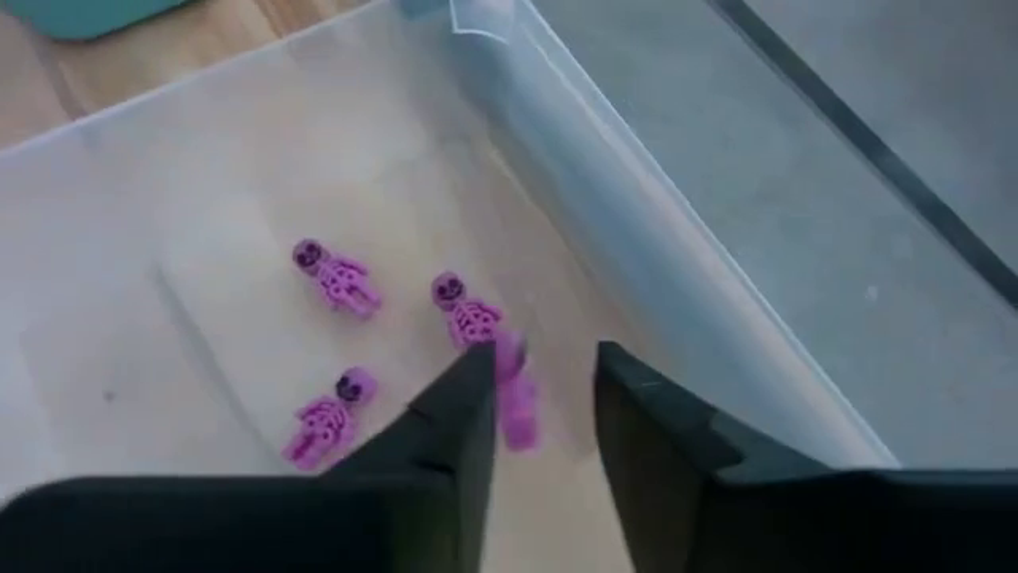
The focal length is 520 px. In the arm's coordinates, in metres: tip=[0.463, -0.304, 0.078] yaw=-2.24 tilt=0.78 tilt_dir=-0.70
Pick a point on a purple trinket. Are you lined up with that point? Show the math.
Purple trinket: pixel (516, 390)
Going straight down, the gripper lands at: (530, 421)
Error right in the picture ≈ -0.005 m
Error up in the picture ≈ 0.009 m
Picture right, in the arm's axes = (cos(yaw), sin(yaw)) = (cos(-2.24), sin(-2.24)) = (-0.620, -0.784)
Picture up, in the arm's axes = (-sin(yaw), cos(yaw)) = (0.784, -0.620)
Move = error right · picture right + error up · picture up = -0.005 · (-0.620, -0.784) + 0.009 · (0.784, -0.620) = (0.010, -0.002) m
New position = tip + move = (0.463, -0.304) + (0.010, -0.002) = (0.473, -0.306) m
Distance to move = √(0.010² + (-0.002)²) = 0.010 m
Lined up (within 0.02 m)? 0.010 < 0.02, so yes
